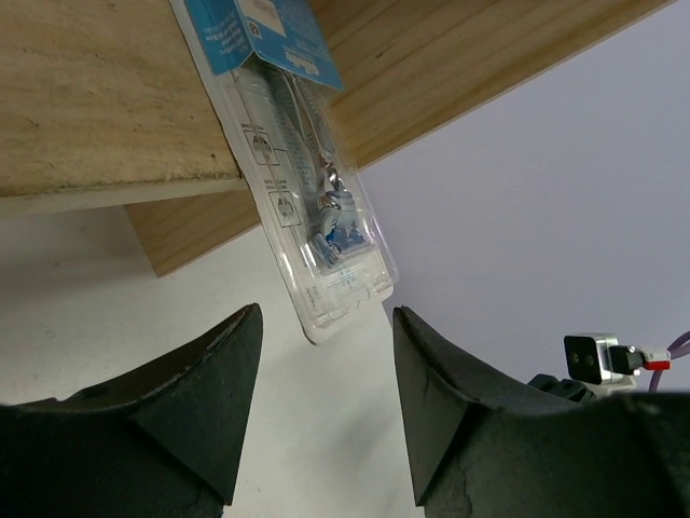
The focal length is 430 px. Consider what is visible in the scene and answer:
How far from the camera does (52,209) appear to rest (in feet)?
0.358

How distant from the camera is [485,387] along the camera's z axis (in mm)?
78

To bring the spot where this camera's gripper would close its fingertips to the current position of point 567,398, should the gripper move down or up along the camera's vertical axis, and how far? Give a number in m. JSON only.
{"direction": "down", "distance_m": 0.088}

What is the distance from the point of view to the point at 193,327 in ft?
1.282

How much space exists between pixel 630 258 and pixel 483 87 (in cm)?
53.3

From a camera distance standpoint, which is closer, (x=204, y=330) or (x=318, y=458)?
(x=204, y=330)

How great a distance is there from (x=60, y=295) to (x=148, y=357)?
0.264 feet

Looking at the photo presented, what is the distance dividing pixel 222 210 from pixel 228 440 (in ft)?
0.827

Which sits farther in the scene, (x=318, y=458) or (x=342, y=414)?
(x=342, y=414)

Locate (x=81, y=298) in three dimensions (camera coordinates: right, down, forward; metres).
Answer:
(-0.195, 0.026, 0.314)

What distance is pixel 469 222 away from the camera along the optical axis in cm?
72.8

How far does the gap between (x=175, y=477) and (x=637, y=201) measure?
2.376 feet

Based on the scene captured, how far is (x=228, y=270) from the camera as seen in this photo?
456 millimetres

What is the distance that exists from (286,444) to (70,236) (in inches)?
10.97

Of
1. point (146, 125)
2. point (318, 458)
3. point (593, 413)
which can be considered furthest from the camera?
point (318, 458)

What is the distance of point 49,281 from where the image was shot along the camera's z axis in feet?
0.980

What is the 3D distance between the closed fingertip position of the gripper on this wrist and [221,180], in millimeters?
63

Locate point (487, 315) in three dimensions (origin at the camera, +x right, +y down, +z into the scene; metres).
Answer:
(0.252, 0.090, 0.734)

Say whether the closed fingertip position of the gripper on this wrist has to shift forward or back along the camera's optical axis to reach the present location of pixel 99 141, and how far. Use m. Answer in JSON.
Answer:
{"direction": "back", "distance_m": 0.031}

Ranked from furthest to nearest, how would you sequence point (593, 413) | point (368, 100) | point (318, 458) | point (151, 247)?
point (318, 458) > point (151, 247) > point (368, 100) > point (593, 413)

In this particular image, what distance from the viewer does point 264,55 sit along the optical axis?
17.8 centimetres

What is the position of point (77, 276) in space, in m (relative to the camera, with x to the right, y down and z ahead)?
(-0.200, 0.010, 0.317)

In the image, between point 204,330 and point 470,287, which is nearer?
point 204,330

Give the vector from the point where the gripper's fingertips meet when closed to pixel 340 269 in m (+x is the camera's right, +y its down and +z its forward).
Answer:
(0.004, -0.015, 0.055)

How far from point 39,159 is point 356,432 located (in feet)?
1.685

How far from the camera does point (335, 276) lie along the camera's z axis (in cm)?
20.0

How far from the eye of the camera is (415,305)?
0.792m
